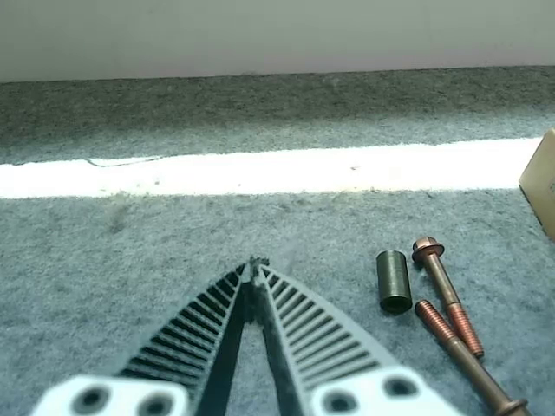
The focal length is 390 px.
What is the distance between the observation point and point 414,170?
323 mm

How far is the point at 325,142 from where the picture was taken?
1.146ft

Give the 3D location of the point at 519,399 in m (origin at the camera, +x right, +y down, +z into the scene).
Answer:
(0.112, 0.089, 0.180)

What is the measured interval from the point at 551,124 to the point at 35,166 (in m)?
0.47

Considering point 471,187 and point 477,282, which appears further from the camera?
point 471,187

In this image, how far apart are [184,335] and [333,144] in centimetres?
27.7

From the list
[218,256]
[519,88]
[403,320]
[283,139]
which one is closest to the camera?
[403,320]

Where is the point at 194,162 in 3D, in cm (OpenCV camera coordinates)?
(-6.9, -3.8, 32.4)

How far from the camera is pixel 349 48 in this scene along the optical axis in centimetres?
43.3

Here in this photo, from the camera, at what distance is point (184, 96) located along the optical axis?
40.2 cm

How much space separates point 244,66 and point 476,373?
0.36 metres

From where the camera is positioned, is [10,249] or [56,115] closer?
[10,249]

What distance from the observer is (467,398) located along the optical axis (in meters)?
0.19

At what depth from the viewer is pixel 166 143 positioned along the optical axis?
0.34 metres

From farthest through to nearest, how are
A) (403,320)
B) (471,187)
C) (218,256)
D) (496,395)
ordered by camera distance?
(471,187), (218,256), (403,320), (496,395)

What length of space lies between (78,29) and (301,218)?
1.004 ft

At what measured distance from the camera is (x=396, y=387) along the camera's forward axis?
0.08 m

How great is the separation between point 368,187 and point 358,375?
237 mm

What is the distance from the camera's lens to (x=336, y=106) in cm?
39.5

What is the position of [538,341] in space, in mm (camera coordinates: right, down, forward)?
(144, 74, 216)

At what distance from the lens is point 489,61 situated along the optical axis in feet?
1.52

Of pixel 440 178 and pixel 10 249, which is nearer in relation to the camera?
pixel 10 249

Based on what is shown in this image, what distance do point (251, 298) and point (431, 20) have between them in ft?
1.37
